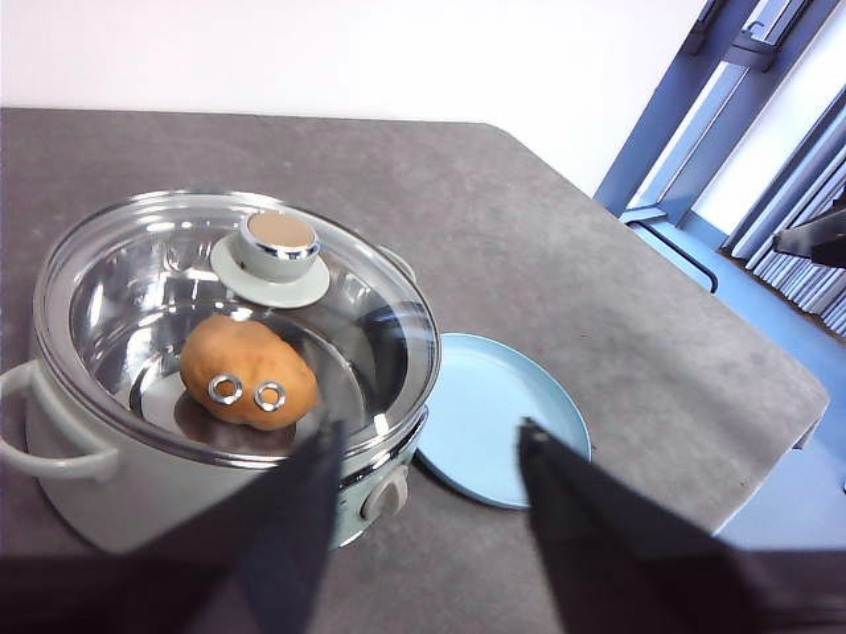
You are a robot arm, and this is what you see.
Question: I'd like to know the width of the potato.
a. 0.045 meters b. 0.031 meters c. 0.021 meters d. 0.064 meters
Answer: d

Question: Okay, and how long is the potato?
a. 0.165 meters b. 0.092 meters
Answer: b

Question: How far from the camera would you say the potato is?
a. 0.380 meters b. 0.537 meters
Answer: a

